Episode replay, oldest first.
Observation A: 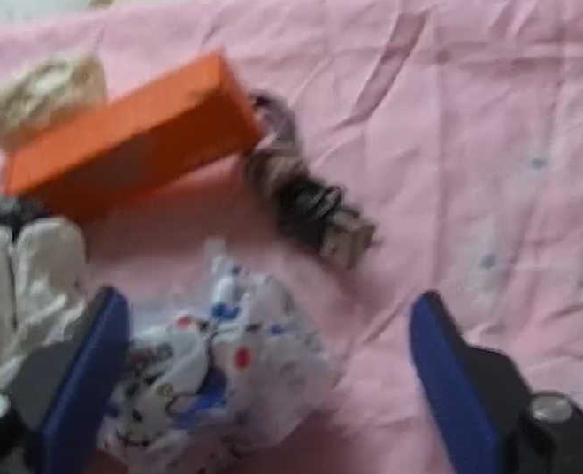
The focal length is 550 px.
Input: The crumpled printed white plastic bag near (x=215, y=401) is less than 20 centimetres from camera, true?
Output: yep
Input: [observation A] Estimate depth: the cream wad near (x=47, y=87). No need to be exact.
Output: 18 centimetres
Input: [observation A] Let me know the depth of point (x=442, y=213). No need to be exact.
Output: 15 centimetres
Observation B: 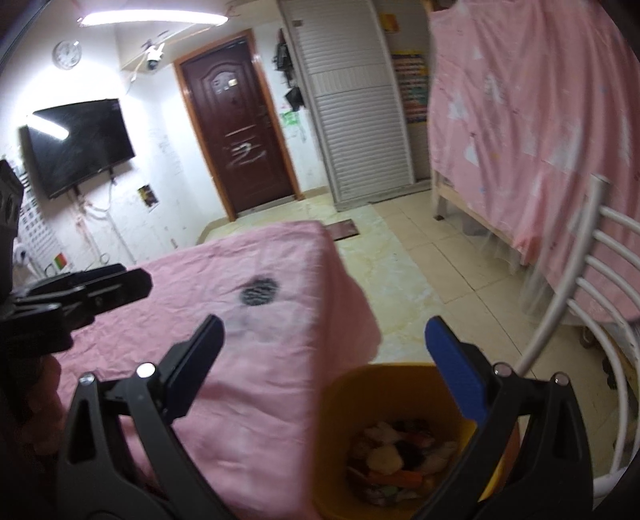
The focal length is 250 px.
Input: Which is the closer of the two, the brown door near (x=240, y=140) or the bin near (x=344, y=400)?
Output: the bin
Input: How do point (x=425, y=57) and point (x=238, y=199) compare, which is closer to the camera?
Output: point (x=425, y=57)
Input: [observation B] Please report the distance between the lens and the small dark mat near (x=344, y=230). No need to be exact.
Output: 183 centimetres
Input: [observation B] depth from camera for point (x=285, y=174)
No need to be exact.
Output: 253 centimetres
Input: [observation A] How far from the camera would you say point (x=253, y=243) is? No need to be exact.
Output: 16 centimetres
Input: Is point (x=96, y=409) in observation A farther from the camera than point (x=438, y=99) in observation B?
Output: nope
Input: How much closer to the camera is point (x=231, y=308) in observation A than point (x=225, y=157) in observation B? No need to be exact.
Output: 222 centimetres
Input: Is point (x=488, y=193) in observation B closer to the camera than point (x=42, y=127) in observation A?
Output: nope
